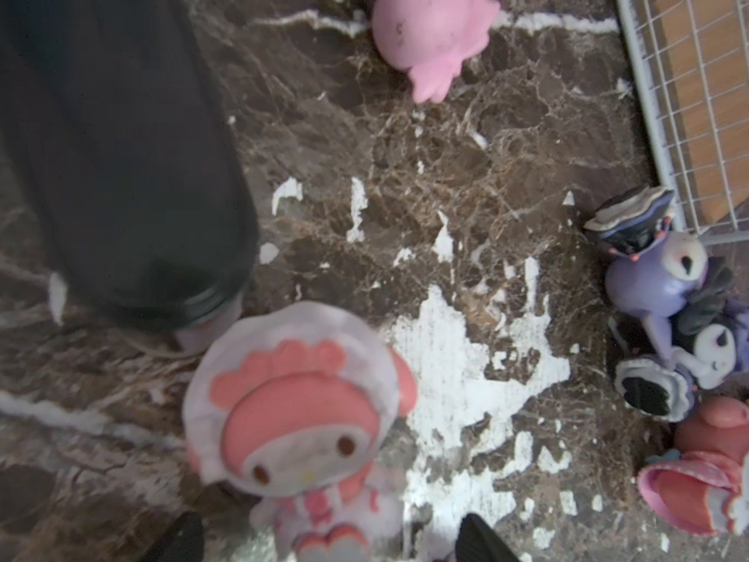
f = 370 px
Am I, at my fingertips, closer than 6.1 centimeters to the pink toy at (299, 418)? Yep.
